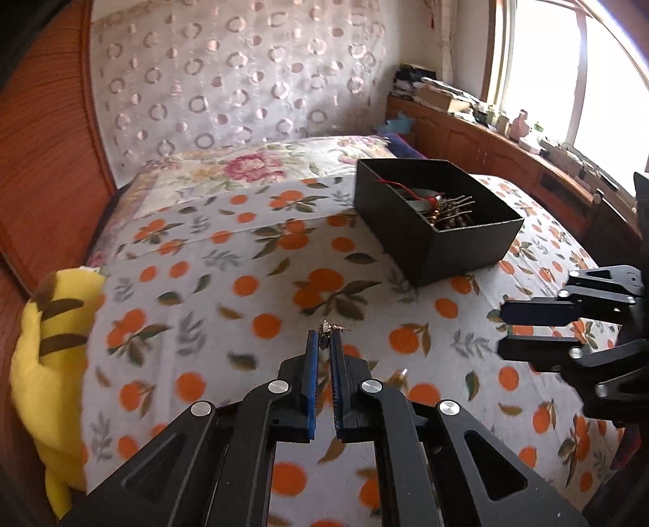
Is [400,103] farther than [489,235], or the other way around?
[400,103]

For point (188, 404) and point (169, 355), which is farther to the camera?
point (169, 355)

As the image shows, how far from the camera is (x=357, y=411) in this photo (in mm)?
71

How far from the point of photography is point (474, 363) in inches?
5.72

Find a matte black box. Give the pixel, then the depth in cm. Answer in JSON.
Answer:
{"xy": [458, 251], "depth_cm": 17.2}

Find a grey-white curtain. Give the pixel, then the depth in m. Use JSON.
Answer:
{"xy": [227, 89], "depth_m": 1.364}

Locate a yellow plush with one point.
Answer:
(45, 357)

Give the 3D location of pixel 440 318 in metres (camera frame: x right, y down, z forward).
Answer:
(0.087, 0.031, 0.171)

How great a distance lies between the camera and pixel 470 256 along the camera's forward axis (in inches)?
7.25

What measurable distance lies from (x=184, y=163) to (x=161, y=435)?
4.202ft

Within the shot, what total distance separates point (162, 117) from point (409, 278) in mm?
2081

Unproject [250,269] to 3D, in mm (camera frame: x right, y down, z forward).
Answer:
(-60, -5, 199)

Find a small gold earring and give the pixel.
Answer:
(325, 327)

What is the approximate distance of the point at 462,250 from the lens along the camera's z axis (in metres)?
0.172

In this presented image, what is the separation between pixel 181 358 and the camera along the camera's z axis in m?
0.142

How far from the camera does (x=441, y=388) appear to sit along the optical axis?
134mm

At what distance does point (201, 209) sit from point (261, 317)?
17.5 centimetres

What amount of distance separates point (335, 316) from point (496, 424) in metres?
0.138

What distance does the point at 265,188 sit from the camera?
11.56 inches

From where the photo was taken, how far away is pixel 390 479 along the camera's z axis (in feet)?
0.138

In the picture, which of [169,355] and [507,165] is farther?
[507,165]
